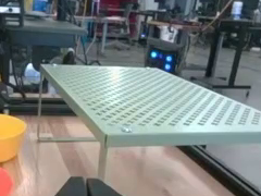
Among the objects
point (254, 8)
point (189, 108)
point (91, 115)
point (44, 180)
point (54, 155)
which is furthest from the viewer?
point (254, 8)

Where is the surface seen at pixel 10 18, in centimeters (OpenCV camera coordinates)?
(-20.0, -13.4, 57.5)

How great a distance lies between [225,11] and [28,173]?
428.3cm

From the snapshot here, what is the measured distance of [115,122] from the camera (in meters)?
0.34

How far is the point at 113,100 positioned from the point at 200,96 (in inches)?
5.18

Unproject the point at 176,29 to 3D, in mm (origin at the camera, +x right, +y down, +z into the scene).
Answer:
(517, -802, 4547)

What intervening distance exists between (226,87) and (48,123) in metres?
3.83

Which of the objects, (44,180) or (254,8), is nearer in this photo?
(44,180)

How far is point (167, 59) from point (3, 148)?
12.108 feet

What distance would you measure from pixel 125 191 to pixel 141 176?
2.36 inches

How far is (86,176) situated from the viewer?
516 mm

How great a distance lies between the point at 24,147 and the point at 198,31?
4.04m

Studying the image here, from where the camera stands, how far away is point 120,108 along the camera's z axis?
1.299 ft

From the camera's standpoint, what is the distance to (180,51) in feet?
13.37

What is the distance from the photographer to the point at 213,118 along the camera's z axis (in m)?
0.40

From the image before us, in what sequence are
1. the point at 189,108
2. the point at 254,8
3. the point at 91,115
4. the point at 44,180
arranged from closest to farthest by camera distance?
1. the point at 91,115
2. the point at 189,108
3. the point at 44,180
4. the point at 254,8

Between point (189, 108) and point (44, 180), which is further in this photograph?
point (44, 180)

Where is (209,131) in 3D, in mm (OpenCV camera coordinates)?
(71, 32, 352)

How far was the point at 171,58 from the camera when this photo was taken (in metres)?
4.09

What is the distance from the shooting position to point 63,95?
440mm

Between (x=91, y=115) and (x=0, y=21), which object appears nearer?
(x=91, y=115)

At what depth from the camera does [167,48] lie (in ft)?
13.37

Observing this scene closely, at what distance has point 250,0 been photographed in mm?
4529
